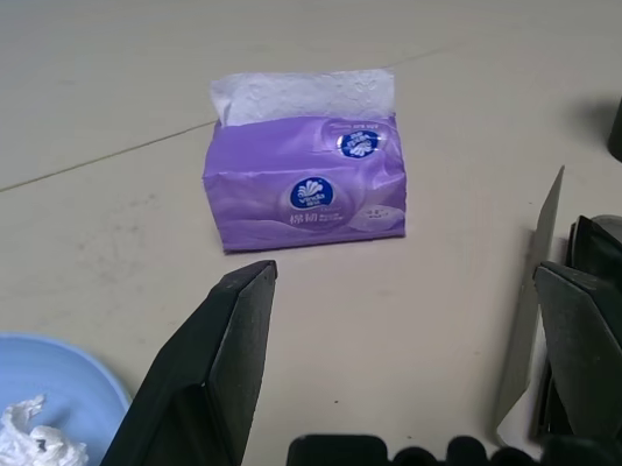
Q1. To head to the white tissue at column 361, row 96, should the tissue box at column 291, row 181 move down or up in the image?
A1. up

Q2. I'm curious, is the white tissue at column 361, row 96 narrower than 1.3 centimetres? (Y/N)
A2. N

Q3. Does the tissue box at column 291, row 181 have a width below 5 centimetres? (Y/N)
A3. N

